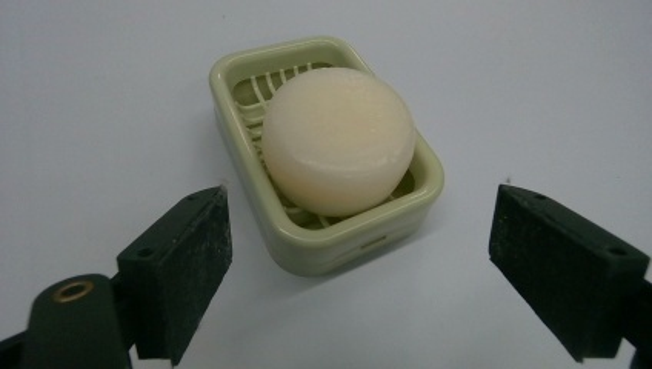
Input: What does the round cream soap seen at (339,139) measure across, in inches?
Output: Roughly 2.5 inches
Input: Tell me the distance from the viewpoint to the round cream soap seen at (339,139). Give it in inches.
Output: Roughly 5.4 inches
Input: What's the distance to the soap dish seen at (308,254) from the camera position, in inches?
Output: Roughly 5.4 inches
